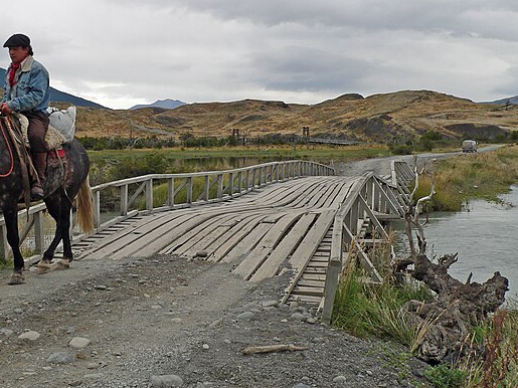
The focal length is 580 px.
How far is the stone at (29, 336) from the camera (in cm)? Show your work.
Opposite edges: (18, 335), (39, 337)
Actual span ≈ 17.4 cm
Span in pixels = √((39 - 18)² + (337 - 335)²) = 21 px
Distance = focal length · actual span / span in pixels = 580 · 17.4 / 21 = 480.6 cm
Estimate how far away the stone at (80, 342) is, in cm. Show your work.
Opposite edges: (68, 341), (89, 344)
Actual span ≈ 17.3 cm
Span in pixels = √((89 - 68)² + (344 - 341)²) = 21 px
Distance = focal length · actual span / span in pixels = 580 · 17.3 / 21 = 477.8 cm
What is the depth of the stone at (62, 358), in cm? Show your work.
Opposite edges: (47, 358), (75, 357)
Actual span ≈ 21.1 cm
Span in pixels = √((75 - 47)² + (358 - 357)²) = 28 px
Distance = focal length · actual span / span in pixels = 580 · 21.1 / 28 = 437.1 cm
